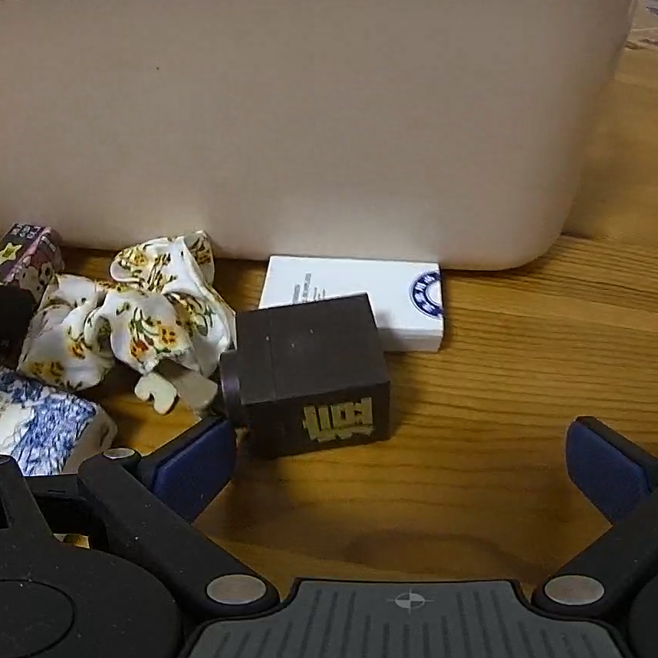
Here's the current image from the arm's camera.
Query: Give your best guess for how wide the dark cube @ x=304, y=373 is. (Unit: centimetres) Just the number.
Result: 4.4
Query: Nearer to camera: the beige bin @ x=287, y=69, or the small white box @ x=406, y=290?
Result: beige bin
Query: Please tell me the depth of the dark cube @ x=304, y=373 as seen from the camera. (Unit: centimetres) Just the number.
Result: 14.6
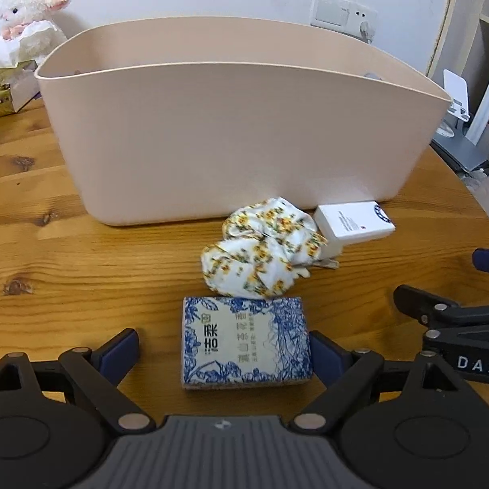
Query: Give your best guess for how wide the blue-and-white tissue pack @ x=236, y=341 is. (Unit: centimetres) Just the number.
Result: 6.1
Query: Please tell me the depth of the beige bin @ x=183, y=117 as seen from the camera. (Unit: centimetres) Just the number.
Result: 13.3
